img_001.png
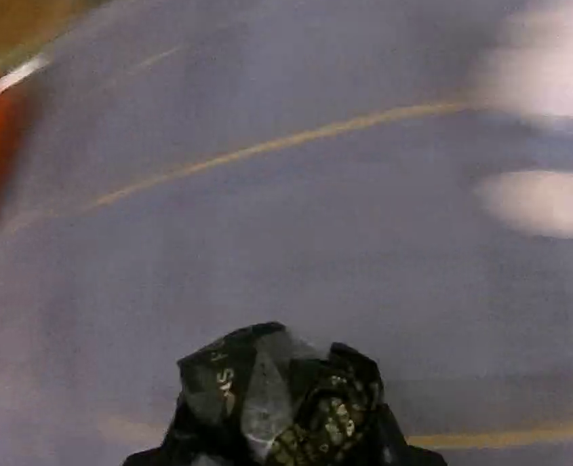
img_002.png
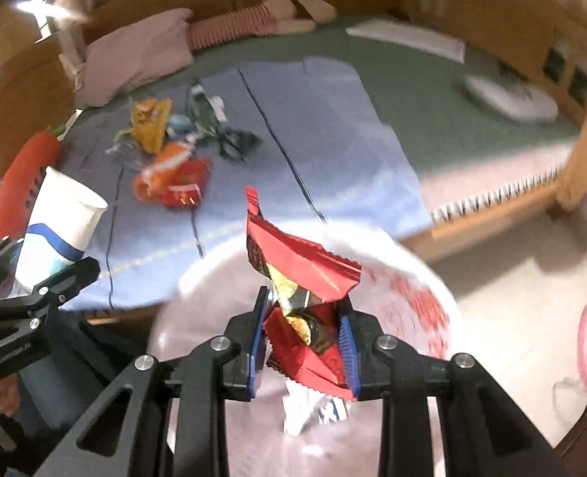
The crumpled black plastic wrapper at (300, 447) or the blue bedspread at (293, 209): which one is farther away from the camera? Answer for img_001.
blue bedspread
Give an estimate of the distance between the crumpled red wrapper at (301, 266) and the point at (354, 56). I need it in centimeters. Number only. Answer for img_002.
81.7
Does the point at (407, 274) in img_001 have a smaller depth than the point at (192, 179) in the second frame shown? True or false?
true
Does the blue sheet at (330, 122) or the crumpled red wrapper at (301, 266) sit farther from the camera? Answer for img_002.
blue sheet
